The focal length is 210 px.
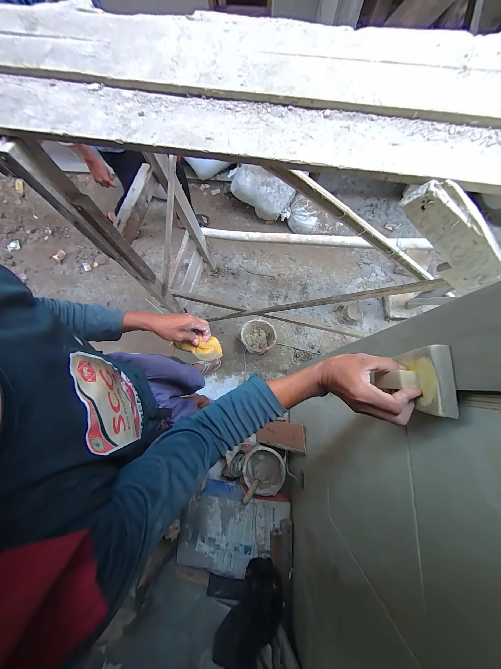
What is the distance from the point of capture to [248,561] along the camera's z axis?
1032 millimetres

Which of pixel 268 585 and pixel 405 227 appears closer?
pixel 268 585

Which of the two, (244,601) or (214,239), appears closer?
(244,601)

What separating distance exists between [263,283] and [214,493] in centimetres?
139.5

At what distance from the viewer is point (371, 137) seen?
339 millimetres

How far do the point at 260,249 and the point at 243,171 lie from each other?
536 millimetres

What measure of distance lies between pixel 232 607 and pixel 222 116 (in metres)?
1.821

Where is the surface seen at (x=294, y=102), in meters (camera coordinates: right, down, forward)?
(0.074, -0.386, 0.353)

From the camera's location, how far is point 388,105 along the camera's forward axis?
33.4cm

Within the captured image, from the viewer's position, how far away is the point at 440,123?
32.9 cm

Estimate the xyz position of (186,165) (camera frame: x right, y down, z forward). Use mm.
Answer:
(-505, -1340, 1679)

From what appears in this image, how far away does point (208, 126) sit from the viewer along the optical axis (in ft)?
1.190

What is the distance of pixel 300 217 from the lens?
1.630 meters

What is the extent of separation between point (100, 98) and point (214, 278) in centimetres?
129.2

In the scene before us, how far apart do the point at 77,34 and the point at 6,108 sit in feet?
0.623

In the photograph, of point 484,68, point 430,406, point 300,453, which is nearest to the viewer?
point 430,406

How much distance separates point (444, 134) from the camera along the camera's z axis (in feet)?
1.079

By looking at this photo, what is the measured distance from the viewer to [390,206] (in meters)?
1.701

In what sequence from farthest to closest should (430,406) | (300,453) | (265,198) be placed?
(265,198)
(300,453)
(430,406)

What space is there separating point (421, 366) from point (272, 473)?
117.3cm

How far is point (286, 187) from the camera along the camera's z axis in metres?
1.521

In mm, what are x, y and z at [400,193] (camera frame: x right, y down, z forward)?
(1164, -1099, 1650)

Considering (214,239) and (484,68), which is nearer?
(484,68)
